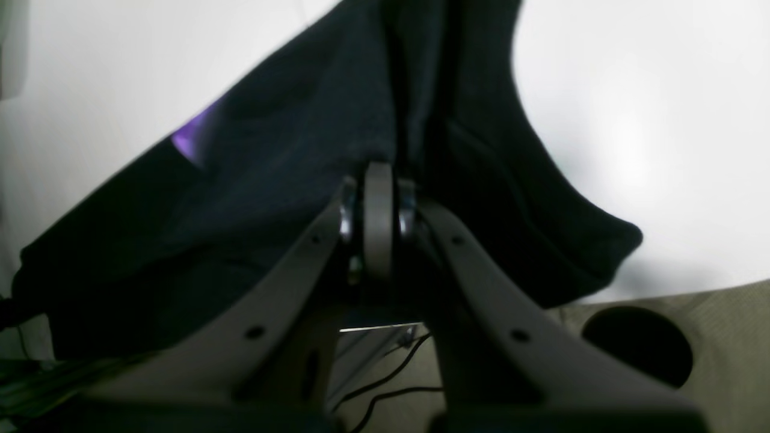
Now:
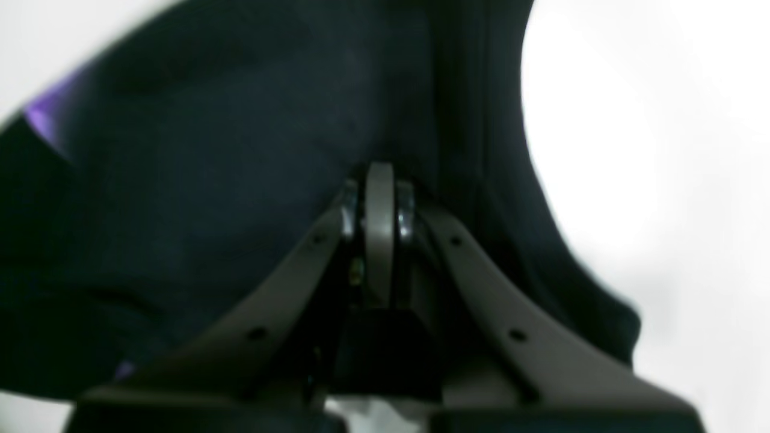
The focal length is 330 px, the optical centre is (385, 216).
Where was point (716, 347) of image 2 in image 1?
[697, 44]
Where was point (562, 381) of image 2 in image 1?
on the gripper
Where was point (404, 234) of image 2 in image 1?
moved
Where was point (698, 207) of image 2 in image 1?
out of view
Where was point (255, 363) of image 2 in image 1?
on the gripper
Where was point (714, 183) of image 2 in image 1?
out of view
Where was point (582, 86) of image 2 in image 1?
out of view
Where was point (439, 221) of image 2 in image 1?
on the gripper
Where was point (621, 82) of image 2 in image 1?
out of view
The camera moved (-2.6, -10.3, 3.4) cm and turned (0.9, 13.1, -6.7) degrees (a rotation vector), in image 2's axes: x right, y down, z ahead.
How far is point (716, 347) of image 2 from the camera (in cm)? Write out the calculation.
Match in image 1: (697, 44)
Lens distortion: small
Corrected for the turn = (697, 44) rotated by (-0.9, -13.1, 6.7) degrees = (590, 105)
Disparity in y = 105 - 347 = -242 px
Pixels from centre = 105 - 216 = -111 px
Depth = (focal length * move down - pixels from centre * move ahead) / disparity = (330 * (-10.3) - (-111) * 3.4) / (-242) = (-3399 - (-377.4)) / (-242) = -3021.6 / (-242) = 12.5 cm
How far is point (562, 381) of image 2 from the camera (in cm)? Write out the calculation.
Match in image 1: it moves with the camera, so can't triangulate
Estimated depth ≈ 4.8 cm
